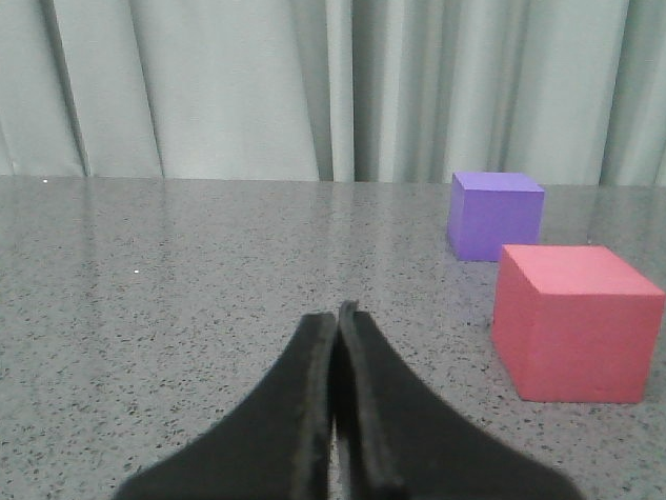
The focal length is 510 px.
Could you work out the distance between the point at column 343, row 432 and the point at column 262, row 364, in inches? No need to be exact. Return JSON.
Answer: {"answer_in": 8}
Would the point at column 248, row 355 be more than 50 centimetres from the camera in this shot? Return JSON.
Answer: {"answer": false}
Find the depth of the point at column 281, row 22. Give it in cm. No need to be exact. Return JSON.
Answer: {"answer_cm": 58}
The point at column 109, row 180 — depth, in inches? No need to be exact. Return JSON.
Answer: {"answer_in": 25}
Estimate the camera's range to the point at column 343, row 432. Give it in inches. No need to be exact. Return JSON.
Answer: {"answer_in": 4}
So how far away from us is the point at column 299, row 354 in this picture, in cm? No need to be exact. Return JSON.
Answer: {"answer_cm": 10}
